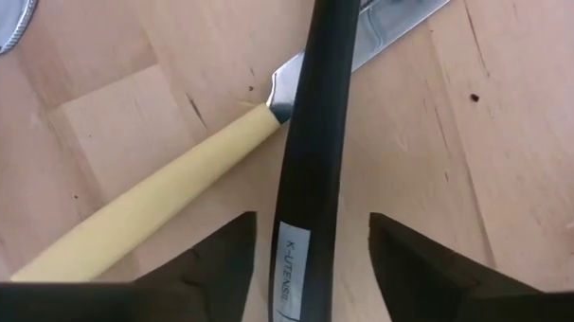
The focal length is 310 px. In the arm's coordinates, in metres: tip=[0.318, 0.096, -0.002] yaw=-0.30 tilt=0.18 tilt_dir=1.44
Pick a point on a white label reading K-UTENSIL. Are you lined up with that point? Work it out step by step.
White label reading K-UTENSIL: pixel (294, 236)
Going straight down, the gripper lands at: (317, 224)
Offset right in the picture ≈ -0.008 m
Offset up in the picture ≈ 0.005 m (measured parallel to the ground, though from here the point appears below the landing spot)
Picture right, in the arm's axes = (cos(yaw), sin(yaw)) = (cos(-0.30), sin(-0.30)) = (0.955, -0.296)
Picture up, in the arm's axes = (-sin(yaw), cos(yaw)) = (0.296, 0.955)
Move = offset right · picture right + offset up · picture up = -0.008 · (0.955, -0.296) + 0.005 · (0.296, 0.955) = (-0.006, 0.007) m
New position = tip + move = (0.318, 0.096) + (-0.006, 0.007) = (0.312, 0.103) m
Length of the move = √((-0.006)² + 0.007²) = 0.009 m
Lined up (within 0.02 m)? 0.009 < 0.02, so yes
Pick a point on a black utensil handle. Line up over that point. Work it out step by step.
Black utensil handle: pixel (308, 189)
Going straight down, the gripper lands at: (317, 224)
Offset right in the picture ≈ -0.003 m
Offset up in the picture ≈ 0.018 m
Picture right, in the arm's axes = (cos(yaw), sin(yaw)) = (cos(-0.30), sin(-0.30)) = (0.955, -0.296)
Picture up, in the arm's axes = (-sin(yaw), cos(yaw)) = (0.296, 0.955)
Move = offset right · picture right + offset up · picture up = -0.003 · (0.955, -0.296) + 0.018 · (0.296, 0.955) = (0.002, 0.018) m
New position = tip + move = (0.318, 0.096) + (0.002, 0.018) = (0.320, 0.114) m
Length of the move = √(0.002² + 0.018²) = 0.018 m
Lined up to begin with (within 0.02 m)? 0.018 < 0.02, so yes
